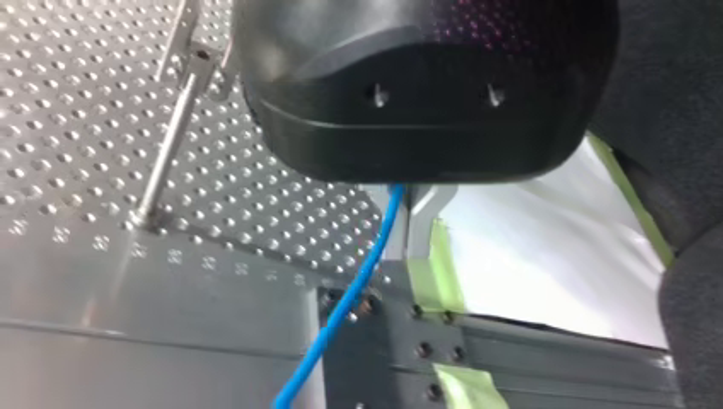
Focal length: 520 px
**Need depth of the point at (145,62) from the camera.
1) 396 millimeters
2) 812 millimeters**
1

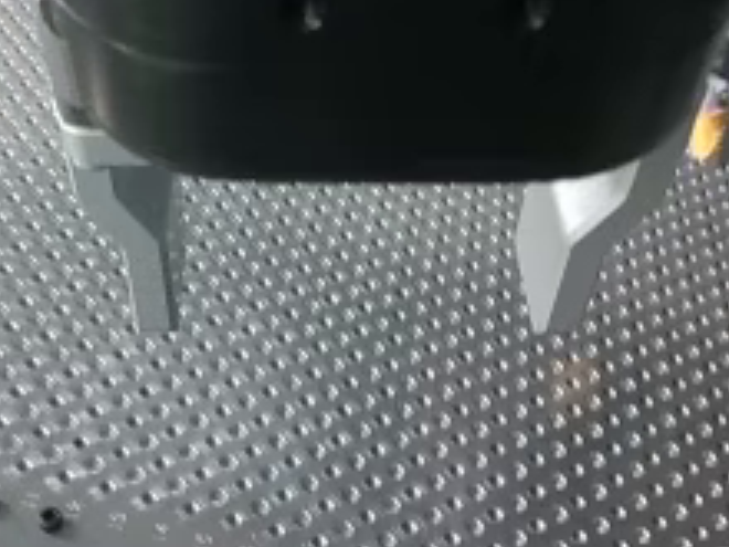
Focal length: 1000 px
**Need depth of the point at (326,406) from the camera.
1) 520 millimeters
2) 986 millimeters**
1

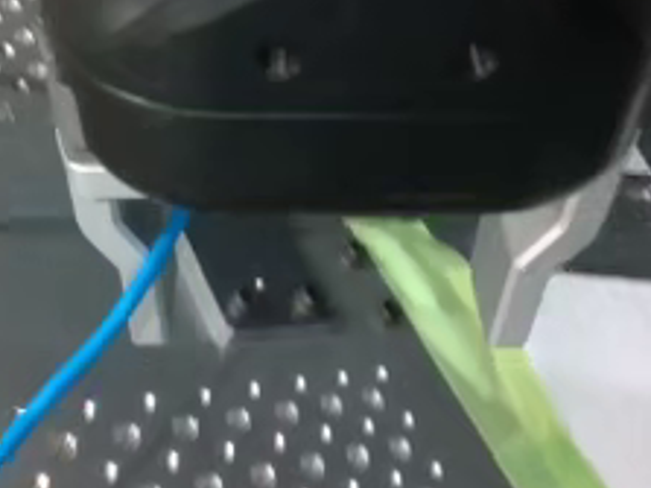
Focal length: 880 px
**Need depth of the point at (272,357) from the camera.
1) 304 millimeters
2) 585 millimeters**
1

